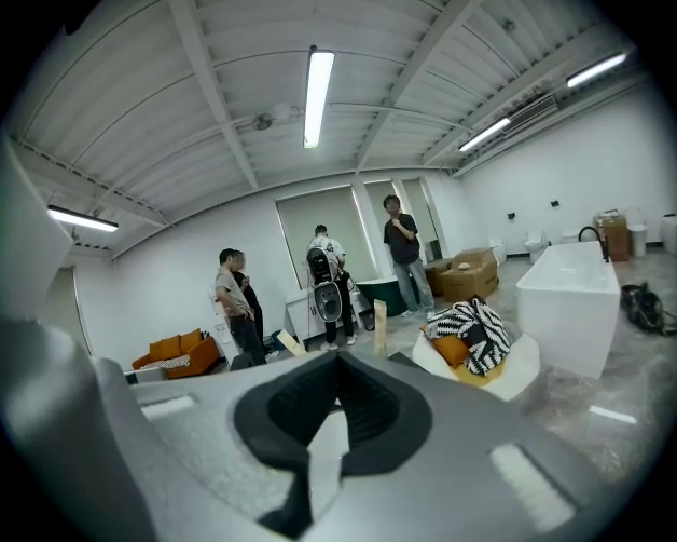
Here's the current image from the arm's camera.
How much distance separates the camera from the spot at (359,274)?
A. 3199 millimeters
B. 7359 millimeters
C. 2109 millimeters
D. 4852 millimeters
A
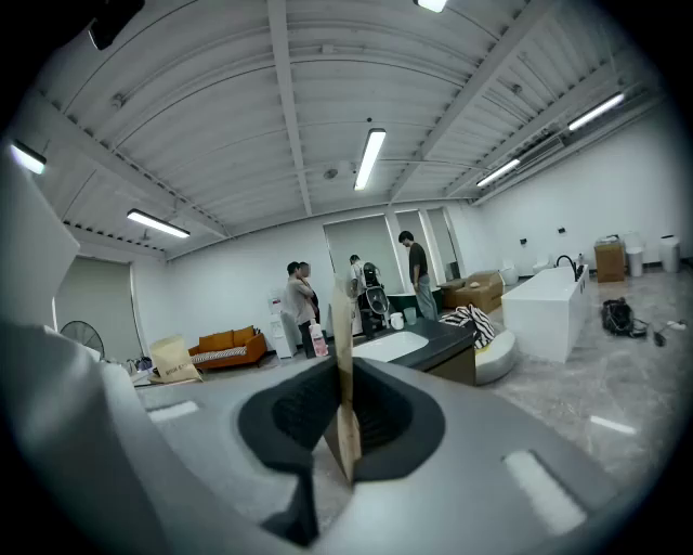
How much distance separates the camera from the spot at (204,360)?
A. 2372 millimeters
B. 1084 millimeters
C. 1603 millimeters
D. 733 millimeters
A
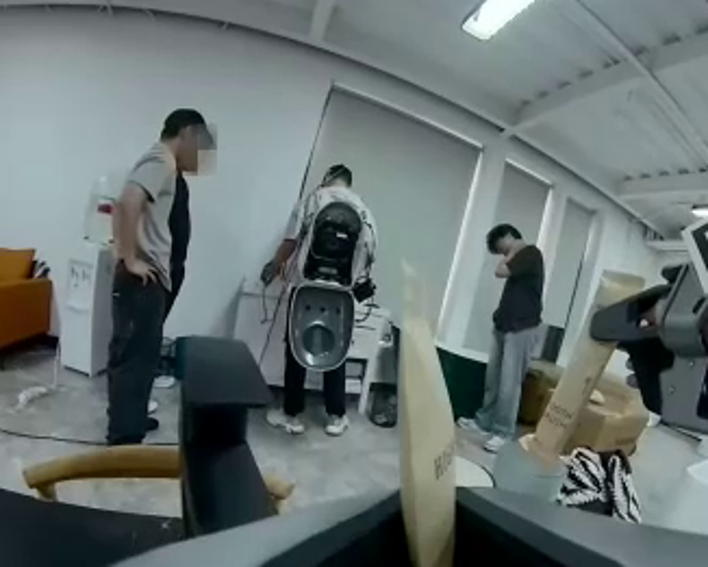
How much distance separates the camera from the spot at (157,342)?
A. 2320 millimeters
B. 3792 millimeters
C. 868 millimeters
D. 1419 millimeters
D
